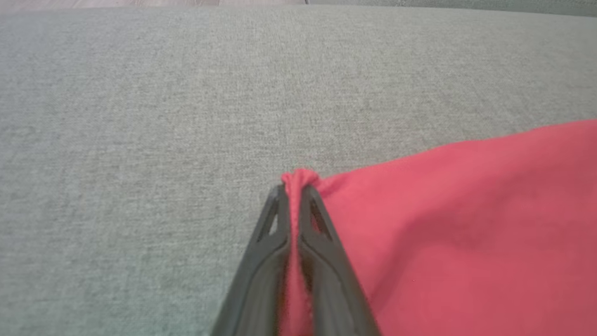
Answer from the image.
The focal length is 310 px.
Question: Depth ordering question: pixel <495, 38> in front of pixel <393, 94> relative to the camera? (Y/N)
Answer: N

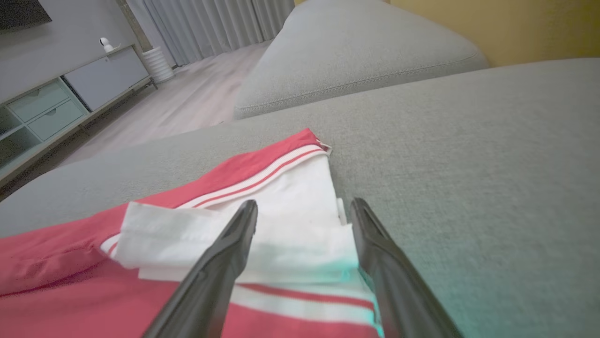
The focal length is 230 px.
Question: Depth ordering question: pixel <168, 99> in front of pixel <341, 160> relative to the camera? (Y/N)
Answer: N

